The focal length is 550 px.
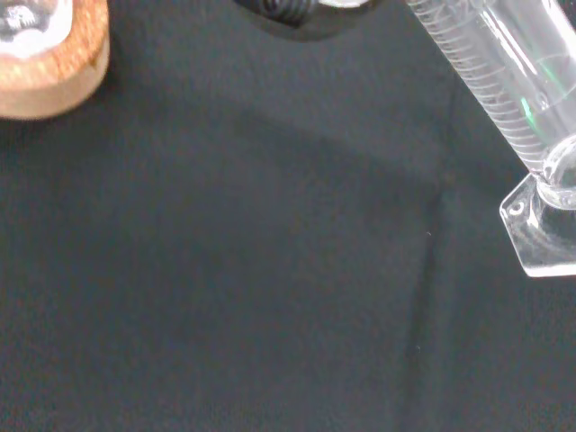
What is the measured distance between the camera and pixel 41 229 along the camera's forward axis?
248 millimetres

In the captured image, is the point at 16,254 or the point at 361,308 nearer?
the point at 16,254

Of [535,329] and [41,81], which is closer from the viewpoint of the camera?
[41,81]

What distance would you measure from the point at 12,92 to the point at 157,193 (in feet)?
0.246

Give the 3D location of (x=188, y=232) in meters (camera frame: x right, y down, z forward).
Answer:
(-0.050, 0.008, 0.267)

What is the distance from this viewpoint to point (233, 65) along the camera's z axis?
0.300 metres

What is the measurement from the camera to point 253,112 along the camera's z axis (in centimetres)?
29.6

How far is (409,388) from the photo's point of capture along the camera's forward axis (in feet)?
0.913

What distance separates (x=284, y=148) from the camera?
29.6cm

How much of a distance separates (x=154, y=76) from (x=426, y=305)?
7.33 inches

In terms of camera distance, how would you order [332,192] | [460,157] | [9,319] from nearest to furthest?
[9,319]
[332,192]
[460,157]

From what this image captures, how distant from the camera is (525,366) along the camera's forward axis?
0.301m

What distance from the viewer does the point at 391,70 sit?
0.331 meters

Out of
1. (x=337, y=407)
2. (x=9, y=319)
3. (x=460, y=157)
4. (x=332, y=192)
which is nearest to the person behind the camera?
(x=9, y=319)

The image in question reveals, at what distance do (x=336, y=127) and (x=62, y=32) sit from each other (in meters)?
0.145

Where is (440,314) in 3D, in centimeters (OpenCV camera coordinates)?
(8.0, 5.2, 29.5)

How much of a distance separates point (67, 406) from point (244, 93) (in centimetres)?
17.4

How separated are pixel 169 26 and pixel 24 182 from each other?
11.1cm

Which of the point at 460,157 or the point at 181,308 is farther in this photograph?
the point at 460,157

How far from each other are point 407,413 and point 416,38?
0.725 ft

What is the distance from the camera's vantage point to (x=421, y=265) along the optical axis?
301 mm

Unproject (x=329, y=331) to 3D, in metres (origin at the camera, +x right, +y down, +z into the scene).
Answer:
(0.020, 0.057, 0.274)

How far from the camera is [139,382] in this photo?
0.242 m
